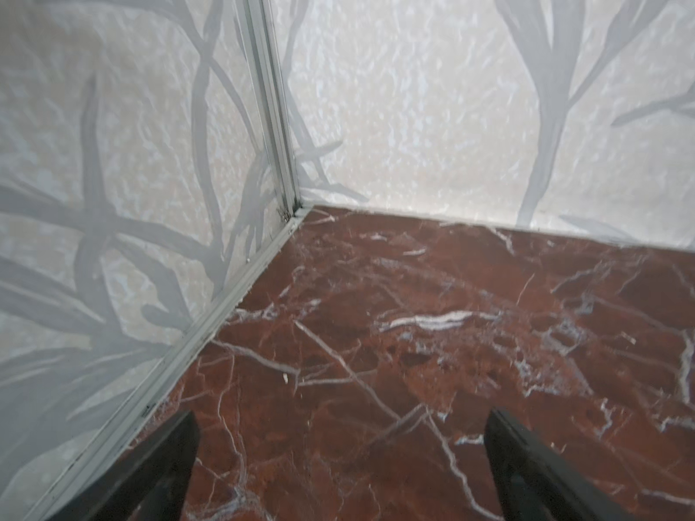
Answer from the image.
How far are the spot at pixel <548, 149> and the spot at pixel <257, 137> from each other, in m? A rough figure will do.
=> 0.41 metres or so.
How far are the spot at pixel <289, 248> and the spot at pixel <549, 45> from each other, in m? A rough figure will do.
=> 0.39 metres or so.
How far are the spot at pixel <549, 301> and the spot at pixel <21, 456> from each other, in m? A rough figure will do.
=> 0.51 metres or so.
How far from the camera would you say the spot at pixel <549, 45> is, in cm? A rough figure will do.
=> Estimated at 33 centimetres.
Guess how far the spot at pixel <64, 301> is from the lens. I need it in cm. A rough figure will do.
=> Looks like 25 centimetres.
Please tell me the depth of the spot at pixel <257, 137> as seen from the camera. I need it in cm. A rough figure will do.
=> Approximately 46 centimetres.
